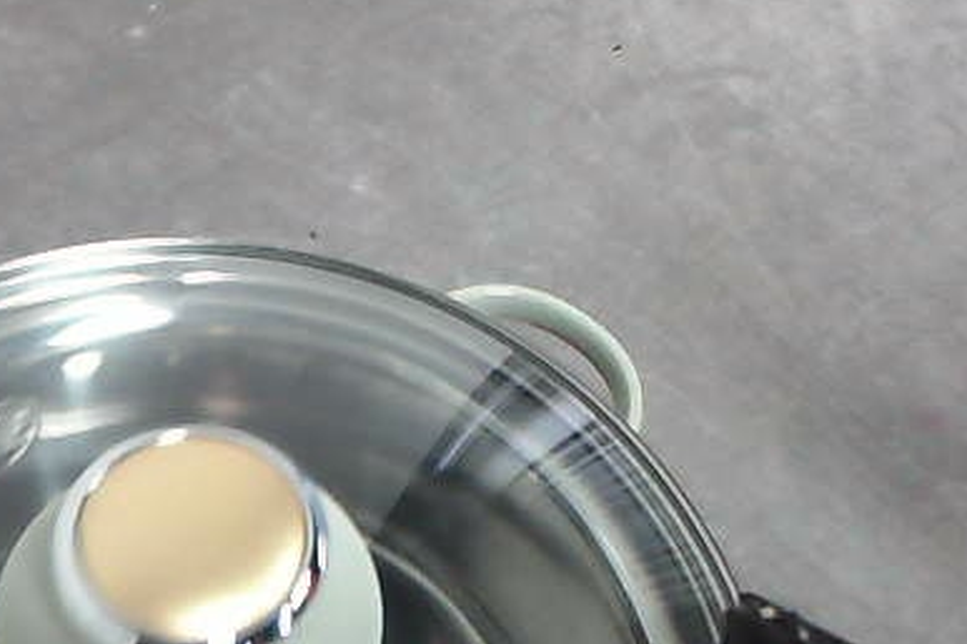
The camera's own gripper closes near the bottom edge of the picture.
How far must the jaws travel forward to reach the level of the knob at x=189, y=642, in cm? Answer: 4.9 centimeters.
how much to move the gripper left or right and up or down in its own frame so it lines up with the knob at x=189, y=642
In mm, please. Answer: 26 millimeters to the left, 32 millimeters down.
